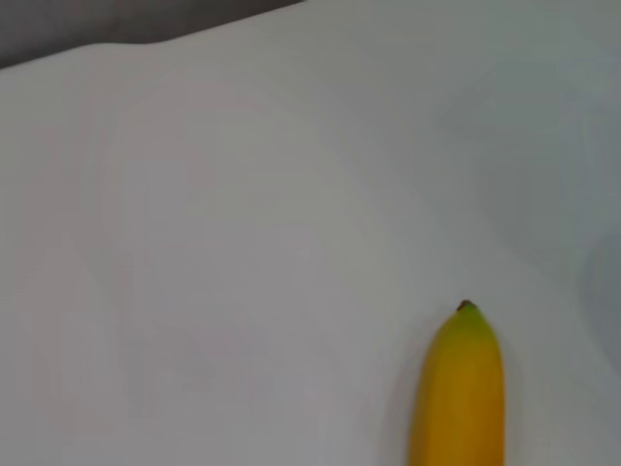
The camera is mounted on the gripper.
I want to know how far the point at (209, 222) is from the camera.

13.6 inches

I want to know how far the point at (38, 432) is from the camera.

11.1 inches

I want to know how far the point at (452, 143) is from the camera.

14.8 inches

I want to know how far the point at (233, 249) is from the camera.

13.1 inches

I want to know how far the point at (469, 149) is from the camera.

14.6 inches

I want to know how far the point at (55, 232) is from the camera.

13.6 inches

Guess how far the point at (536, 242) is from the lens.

13.2 inches

